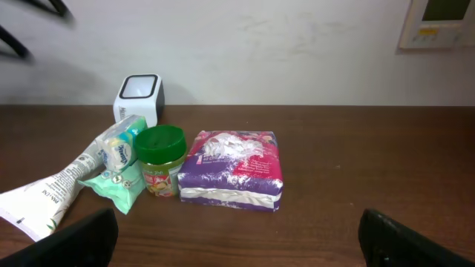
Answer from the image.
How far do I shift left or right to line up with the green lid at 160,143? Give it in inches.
Maybe 3.8 in left.
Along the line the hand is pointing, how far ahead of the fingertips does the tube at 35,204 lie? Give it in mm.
Looks like 144 mm.
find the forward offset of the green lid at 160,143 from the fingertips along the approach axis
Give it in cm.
Close to 20.4 cm.
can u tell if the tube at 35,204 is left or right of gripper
I'm going with left.
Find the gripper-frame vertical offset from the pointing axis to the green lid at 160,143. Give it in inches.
It's 2.8 in down.
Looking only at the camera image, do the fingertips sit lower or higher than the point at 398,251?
In the camera image, the fingertips appear higher than the point at 398,251.
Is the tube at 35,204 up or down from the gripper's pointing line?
You'd move down.
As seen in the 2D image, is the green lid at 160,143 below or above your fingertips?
The green lid at 160,143 appears above the fingertips in the 2D image.
